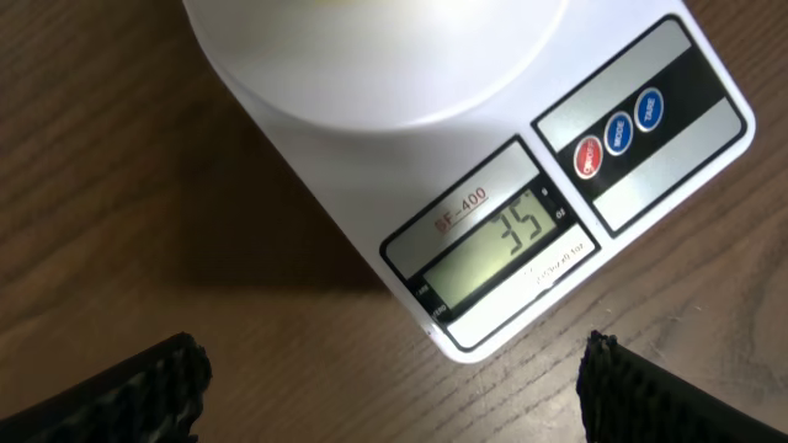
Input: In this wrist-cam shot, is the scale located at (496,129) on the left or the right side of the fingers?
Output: right
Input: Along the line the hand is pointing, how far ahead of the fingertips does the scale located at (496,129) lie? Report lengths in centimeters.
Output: 7.6 centimeters
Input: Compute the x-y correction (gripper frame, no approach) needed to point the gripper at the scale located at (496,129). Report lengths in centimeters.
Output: 3.7 centimeters to the right; 3.8 centimeters up
